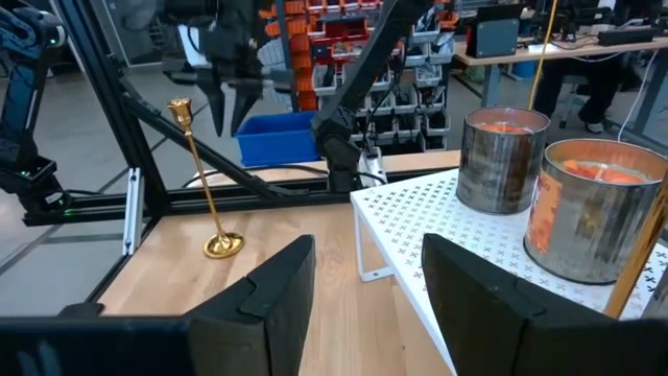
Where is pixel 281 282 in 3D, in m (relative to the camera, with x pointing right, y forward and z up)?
(-0.011, 0.071, -0.020)

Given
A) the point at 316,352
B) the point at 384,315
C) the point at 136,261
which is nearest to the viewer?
the point at 316,352

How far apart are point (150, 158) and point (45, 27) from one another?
23.9 cm

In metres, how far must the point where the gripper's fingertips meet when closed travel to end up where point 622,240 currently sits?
0.23

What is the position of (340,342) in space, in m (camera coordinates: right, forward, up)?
(0.007, 0.386, -0.175)

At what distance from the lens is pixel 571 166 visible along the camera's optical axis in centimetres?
26.8

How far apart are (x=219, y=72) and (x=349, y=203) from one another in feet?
1.04

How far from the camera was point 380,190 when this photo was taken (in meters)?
0.40

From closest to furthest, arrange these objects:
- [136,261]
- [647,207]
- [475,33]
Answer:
1. [647,207]
2. [136,261]
3. [475,33]

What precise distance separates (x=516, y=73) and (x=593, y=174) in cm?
408.7

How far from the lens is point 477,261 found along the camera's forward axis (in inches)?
3.25

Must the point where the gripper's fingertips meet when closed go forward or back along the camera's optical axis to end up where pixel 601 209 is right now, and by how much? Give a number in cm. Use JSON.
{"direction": "forward", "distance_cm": 11.5}

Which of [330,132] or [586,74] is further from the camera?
[586,74]

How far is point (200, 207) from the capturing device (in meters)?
0.65

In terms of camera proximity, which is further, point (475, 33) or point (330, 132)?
point (475, 33)

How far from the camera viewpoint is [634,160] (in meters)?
0.26

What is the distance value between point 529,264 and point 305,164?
58.3 centimetres

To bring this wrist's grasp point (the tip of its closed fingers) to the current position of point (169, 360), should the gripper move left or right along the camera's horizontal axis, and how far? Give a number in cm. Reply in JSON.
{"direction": "left", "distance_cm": 2.8}

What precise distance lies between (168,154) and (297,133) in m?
1.51

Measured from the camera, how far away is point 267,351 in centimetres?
5.8

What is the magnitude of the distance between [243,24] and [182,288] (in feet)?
1.23

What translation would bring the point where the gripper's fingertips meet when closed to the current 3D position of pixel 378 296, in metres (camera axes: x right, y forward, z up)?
(0.046, 0.329, -0.120)

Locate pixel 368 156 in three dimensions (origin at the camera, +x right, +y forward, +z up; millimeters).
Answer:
(75, 735, 73)

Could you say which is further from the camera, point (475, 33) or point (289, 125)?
point (289, 125)

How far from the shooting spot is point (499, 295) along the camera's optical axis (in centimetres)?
6.5

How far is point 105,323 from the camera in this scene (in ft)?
0.11

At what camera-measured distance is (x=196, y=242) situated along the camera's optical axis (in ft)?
1.89
